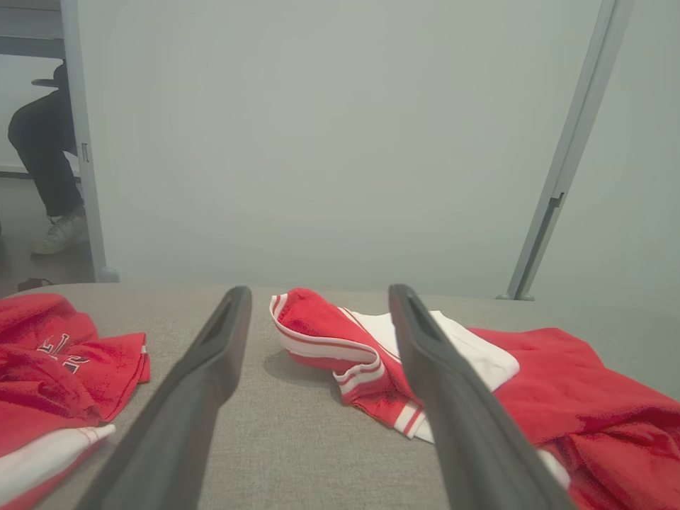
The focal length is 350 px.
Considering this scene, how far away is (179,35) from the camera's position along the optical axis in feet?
1.95

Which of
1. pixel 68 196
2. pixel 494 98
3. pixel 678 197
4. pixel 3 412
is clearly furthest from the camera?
pixel 68 196

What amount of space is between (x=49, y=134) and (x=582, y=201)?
1.89 m

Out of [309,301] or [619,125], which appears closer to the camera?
[309,301]

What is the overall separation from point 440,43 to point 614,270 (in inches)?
28.42

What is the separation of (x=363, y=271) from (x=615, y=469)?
0.61 metres

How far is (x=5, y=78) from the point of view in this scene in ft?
6.63

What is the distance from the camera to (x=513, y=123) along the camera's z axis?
0.74m

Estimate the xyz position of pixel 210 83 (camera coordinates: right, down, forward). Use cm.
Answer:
(-23.7, -31.3, 63.0)

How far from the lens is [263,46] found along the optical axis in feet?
2.04

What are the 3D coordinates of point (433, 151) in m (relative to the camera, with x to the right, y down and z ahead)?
(0.193, -0.214, 0.735)

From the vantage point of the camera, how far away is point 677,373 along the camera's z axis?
407mm

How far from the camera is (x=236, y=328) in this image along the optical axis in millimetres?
86

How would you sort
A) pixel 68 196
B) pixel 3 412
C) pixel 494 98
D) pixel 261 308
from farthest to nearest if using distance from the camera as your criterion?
pixel 68 196 > pixel 494 98 > pixel 261 308 > pixel 3 412

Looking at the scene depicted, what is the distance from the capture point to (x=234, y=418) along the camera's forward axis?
25.4cm

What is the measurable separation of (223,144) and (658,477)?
2.378 ft

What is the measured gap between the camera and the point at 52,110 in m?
1.35

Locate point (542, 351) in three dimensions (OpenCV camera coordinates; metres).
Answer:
(0.186, 0.089, 0.319)

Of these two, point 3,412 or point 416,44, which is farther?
point 416,44

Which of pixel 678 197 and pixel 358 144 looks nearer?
pixel 358 144

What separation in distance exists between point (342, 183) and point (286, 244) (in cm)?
17.9

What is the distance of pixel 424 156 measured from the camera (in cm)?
73.7
